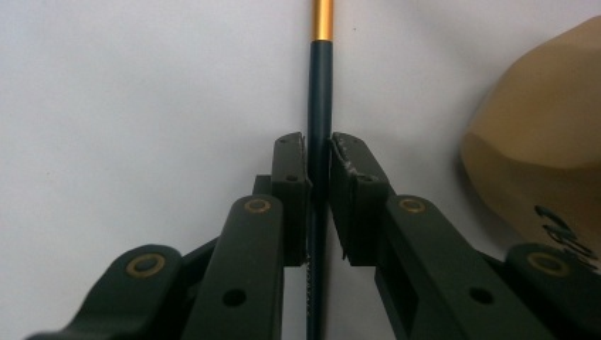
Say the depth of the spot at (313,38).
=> ~96 millimetres
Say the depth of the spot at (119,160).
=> ~112 millimetres
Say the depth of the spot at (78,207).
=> ~114 millimetres
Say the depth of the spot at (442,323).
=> ~48 millimetres
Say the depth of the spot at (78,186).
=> ~113 millimetres
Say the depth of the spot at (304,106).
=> ~110 millimetres
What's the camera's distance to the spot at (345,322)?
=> ~115 millimetres
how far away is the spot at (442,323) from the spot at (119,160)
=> ~112 millimetres
